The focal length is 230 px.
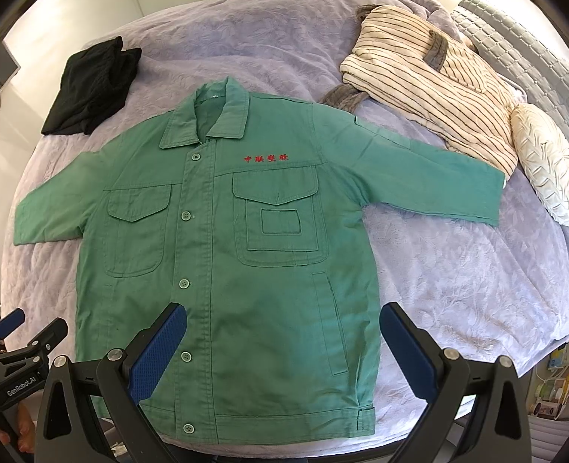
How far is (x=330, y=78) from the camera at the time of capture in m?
0.419

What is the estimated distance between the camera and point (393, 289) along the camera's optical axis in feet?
0.917

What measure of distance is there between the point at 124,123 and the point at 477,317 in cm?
77.0

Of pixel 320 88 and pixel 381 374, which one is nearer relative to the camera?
pixel 381 374

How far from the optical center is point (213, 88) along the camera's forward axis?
38.8 cm

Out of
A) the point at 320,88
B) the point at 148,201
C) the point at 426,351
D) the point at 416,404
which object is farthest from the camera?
the point at 320,88

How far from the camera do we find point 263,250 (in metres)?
0.270

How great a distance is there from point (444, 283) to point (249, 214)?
11.83 inches

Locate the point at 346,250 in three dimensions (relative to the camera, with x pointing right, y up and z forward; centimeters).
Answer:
(7.6, -2.2, 27.6)

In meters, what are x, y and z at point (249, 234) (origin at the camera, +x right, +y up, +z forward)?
(-0.041, -0.003, 0.276)

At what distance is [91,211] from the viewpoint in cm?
30.7

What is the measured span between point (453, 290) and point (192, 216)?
394 millimetres

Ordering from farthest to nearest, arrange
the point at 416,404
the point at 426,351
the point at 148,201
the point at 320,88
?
1. the point at 320,88
2. the point at 148,201
3. the point at 416,404
4. the point at 426,351

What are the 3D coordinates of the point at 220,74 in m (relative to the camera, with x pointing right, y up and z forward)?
(-0.143, 0.359, 0.427)

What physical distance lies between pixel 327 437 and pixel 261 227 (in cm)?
26.5

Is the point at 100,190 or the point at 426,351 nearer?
the point at 426,351

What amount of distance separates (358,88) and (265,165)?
281 mm

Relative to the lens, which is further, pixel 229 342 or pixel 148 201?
pixel 148 201

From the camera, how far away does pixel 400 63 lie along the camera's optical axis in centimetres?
33.3

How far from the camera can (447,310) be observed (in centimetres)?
26.8

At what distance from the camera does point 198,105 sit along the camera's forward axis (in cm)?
38.5

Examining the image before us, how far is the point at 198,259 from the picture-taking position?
26.1 cm

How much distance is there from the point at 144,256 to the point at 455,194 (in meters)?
0.482
